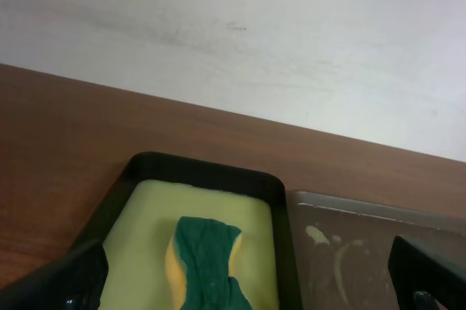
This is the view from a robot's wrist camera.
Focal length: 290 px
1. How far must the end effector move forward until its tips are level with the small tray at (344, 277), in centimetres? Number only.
14.6
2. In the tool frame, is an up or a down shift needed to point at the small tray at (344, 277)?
down
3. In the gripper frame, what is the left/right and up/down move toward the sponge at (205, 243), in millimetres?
41 left, 123 down
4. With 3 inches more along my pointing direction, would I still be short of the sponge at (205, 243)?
Yep.
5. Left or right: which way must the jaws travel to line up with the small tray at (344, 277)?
right
